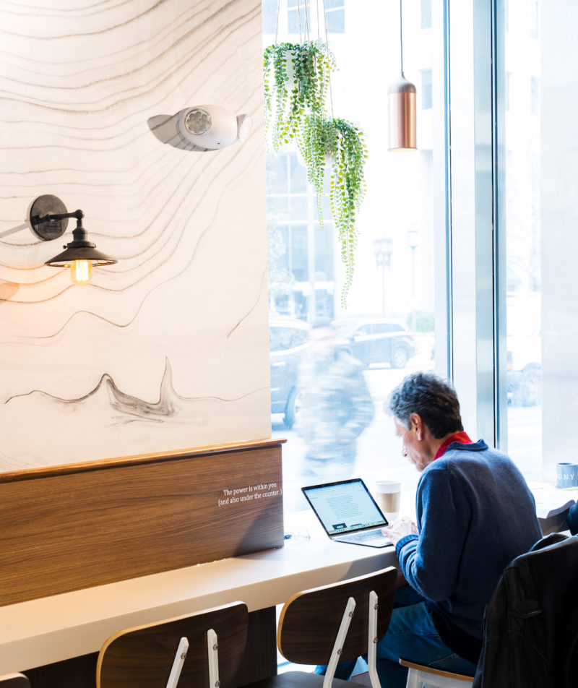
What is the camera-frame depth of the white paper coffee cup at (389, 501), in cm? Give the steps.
Opposite edges: (389, 480), (389, 521)
Actual span parallel to the image plane: about 16.4 cm
Span in pixels = 521 - 480 = 41 px
Focal length: about 770 px
Distance from the camera = focal length * actual span / span in pixels = 770 * 16.4 / 41 = 308.0 cm
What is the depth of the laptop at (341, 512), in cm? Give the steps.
Opposite edges: (302, 488), (392, 544)
Actual span parallel to the image plane: about 39.5 cm
Span in pixels = sqrt((392 - 302)^2 + (544 - 488)^2) = 106 px
Distance from the camera = focal length * actual span / span in pixels = 770 * 39.5 / 106 = 286.9 cm
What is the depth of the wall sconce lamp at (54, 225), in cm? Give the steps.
Opposite edges: (35, 199), (90, 280)
Actual span parallel to the image plane: about 27.6 cm
Span in pixels = sqrt((90 - 35)^2 + (280 - 199)^2) = 98 px
Distance from the camera = focal length * actual span / span in pixels = 770 * 27.6 / 98 = 216.9 cm
